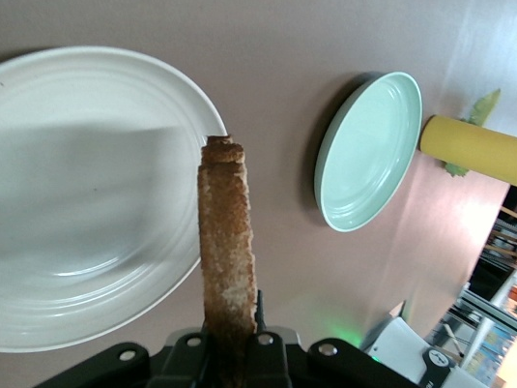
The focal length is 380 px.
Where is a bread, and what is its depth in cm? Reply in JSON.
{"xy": [225, 231], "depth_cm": 13.6}
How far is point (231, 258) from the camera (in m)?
0.133
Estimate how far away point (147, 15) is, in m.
0.233
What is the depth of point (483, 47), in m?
0.620
